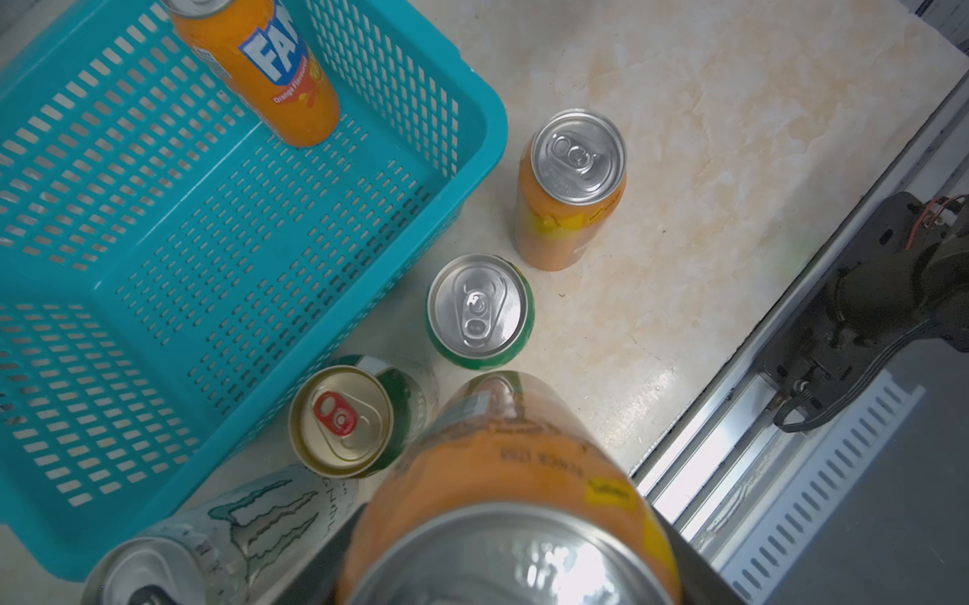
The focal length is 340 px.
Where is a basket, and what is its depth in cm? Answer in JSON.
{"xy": [203, 250], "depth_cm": 29.9}
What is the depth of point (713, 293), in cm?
29.6
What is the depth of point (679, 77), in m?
0.316
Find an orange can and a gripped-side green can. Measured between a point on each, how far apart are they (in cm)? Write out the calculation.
Orange can: pixel (573, 158), depth ≈ 18.9 cm
Gripped-side green can: pixel (479, 295), depth ≈ 18.3 cm
Gap in the image plane ≈ 8.9 cm
Depth gap = 18.9 - 18.3 = 0.6 cm
Distance = sqrt(gap in the image plane^2 + depth gap^2) = sqrt(8.9^2 + 0.6^2) = 8.9 cm
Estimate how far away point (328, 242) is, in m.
0.299
